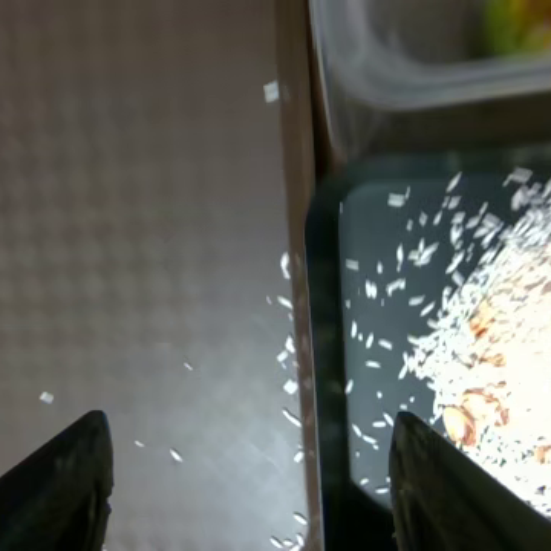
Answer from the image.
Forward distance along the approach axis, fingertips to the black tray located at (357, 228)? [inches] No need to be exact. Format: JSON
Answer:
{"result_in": 5}
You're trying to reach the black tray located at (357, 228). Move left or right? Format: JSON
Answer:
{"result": "right"}
